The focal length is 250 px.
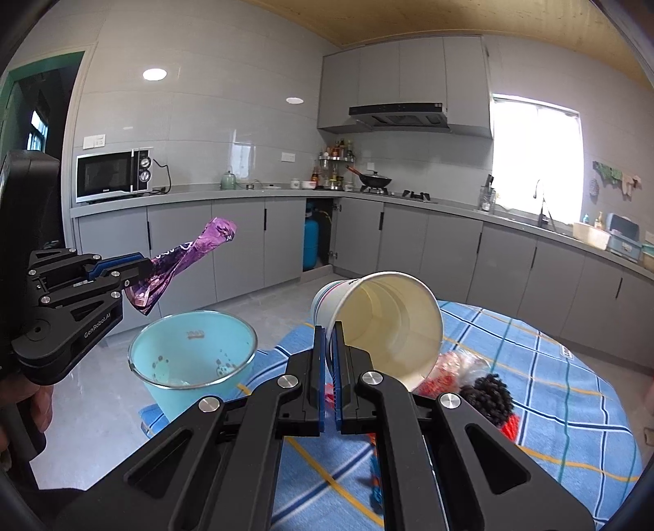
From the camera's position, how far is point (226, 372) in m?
0.480

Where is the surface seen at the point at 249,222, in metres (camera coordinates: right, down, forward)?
(-0.485, -0.292, 1.570)

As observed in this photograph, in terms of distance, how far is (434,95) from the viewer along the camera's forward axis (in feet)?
5.335

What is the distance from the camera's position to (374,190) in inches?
89.16

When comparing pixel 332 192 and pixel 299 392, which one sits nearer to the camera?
pixel 299 392

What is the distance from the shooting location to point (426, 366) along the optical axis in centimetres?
13.9

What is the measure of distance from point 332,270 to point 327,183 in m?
1.000

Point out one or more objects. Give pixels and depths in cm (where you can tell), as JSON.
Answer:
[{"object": "microwave", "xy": [114, 175]}, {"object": "blue gas cylinder", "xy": [311, 242], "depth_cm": 223.9}, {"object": "light-blue bin", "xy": [191, 360], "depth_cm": 44.7}, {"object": "tipped white paper cup", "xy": [384, 322], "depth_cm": 16.9}, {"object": "purple wrapper", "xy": [184, 255], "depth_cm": 20.9}]

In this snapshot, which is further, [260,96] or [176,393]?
[260,96]

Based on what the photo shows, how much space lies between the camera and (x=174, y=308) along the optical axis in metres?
1.303

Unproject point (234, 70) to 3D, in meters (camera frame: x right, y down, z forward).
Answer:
(-0.768, -1.680, 1.558)

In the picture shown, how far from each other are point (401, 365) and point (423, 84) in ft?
7.833

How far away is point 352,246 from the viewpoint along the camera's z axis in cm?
226.6

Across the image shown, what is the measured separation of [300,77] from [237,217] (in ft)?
5.941

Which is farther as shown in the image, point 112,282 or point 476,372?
point 476,372

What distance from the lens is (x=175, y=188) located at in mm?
1583

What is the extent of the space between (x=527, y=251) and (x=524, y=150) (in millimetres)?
1045

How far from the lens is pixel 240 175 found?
199.5cm
